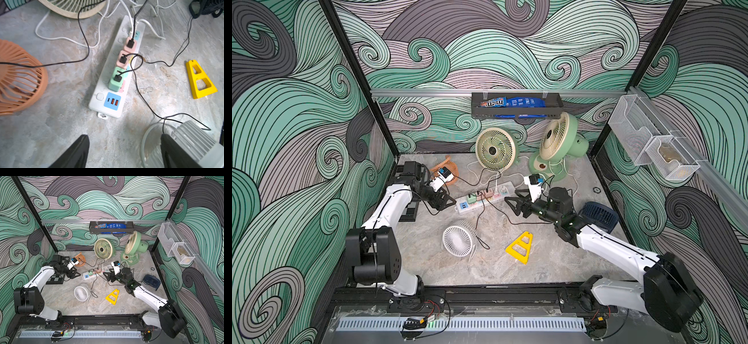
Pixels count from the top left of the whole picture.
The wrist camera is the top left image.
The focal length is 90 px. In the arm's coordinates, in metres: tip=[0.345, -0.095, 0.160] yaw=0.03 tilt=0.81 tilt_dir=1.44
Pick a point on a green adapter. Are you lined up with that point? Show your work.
Green adapter: pixel (116, 81)
Spot straight below the gripper: (115, 126)
Error right in the image ~ -0.005 m
Error up in the image ~ 0.085 m
Image right, in the arm's axes = (cos(yaw), sin(yaw)) = (cos(0.03), sin(0.03)) = (1.000, 0.030)
Image up, in the arm's axes = (-sin(yaw), cos(yaw)) = (-0.030, 1.000)
Move = error right * image right + error up * image up = -0.005 * (1.000, 0.030) + 0.085 * (-0.030, 1.000) = (-0.008, 0.085) m
Goal = tip + move = (0.345, -0.095) + (-0.008, 0.085) = (0.337, -0.010) m
Distance to move = sqrt((-0.008)**2 + 0.085**2) = 0.085 m
Lined up (within 0.02 m)? 0.085 >= 0.02, so no
